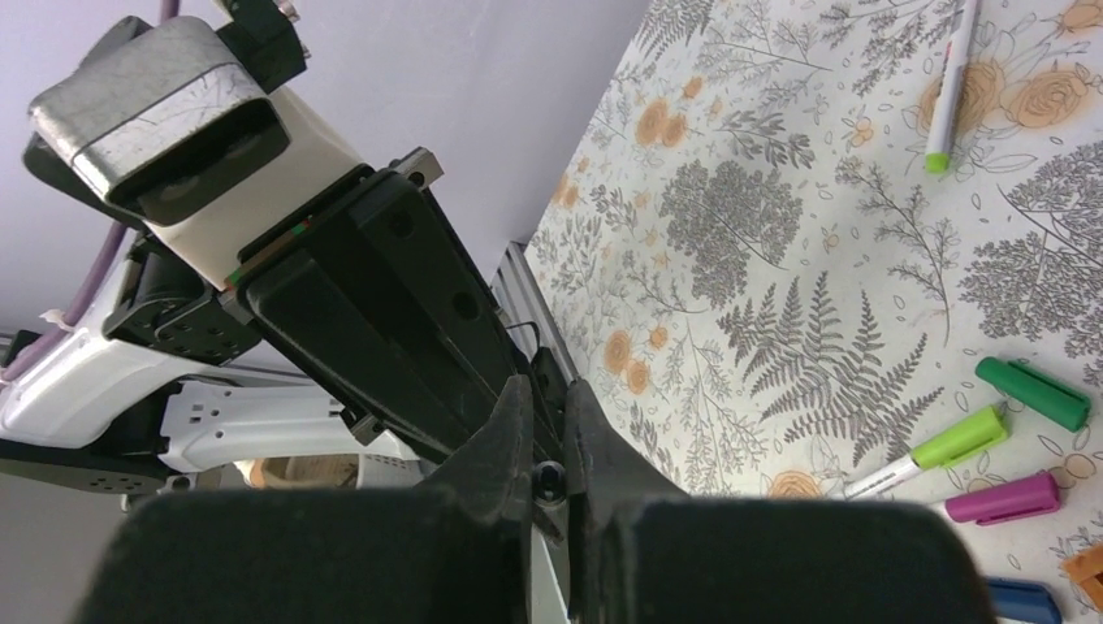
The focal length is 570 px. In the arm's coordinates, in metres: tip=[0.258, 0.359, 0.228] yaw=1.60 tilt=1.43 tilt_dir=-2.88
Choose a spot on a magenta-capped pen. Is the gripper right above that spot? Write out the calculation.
Magenta-capped pen: pixel (1028, 497)
Where the gripper would land: (972, 459)
Gap right in the image ≈ 0.018 m
Gap up in the image ≈ -0.019 m
Image right, in the arm's axes = (cos(yaw), sin(yaw)) = (cos(1.60), sin(1.60)) = (-0.029, 1.000)
Image up, in the arm's axes = (-sin(yaw), cos(yaw)) = (-1.000, -0.029)
Move = gap right · image right + gap up · image up = 0.018 · (-0.029, 1.000) + (-0.019) · (-1.000, -0.029) = (0.018, 0.019) m
Goal = tip + move = (0.258, 0.359) + (0.018, 0.019) = (0.276, 0.378) m
Length of the move = √(0.018² + 0.019²) = 0.026 m
Lined up (within 0.02 m)? 0.026 ≥ 0.02, so no
